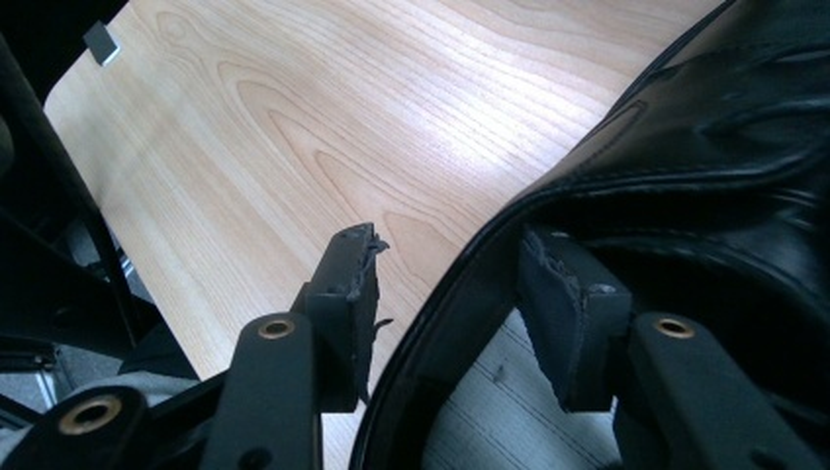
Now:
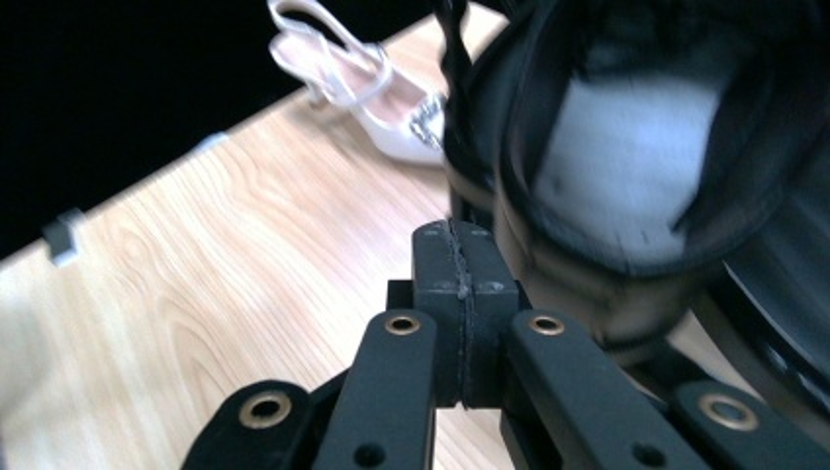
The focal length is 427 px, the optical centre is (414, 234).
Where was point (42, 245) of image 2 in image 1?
[86, 54]
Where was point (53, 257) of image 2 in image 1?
[99, 60]
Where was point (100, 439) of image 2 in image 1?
[194, 201]
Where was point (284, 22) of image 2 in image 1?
out of view
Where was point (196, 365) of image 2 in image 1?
[270, 111]
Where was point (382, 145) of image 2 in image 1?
out of view
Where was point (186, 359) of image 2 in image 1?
[258, 109]
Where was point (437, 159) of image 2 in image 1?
out of view
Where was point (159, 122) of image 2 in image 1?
out of view
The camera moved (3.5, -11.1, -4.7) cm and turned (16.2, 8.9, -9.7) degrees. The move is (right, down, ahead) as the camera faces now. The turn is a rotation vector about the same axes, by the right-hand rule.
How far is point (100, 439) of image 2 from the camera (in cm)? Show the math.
Same point in image 1: (194, 201)
Lens distortion: small
Without the rotation = (194, 201) rotated by (-16.2, -8.9, 9.7) degrees = (100, 278)
Parallax in y = 278 − 439 = -161 px
Pixels from centre = 278 − 234 = 44 px
Depth = (focal length × move down − pixels from centre × move ahead) / parallax = (427 × (-11.1) − 44 × (-4.7)) / (-161) = (-4739.7 − (-206.8)) / (-161) = -4532.9 / (-161) = 28.2 cm
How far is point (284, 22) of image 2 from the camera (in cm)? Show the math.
Same point in image 1: out of view, so can't triangulate
Depth ≈ 37.1 cm
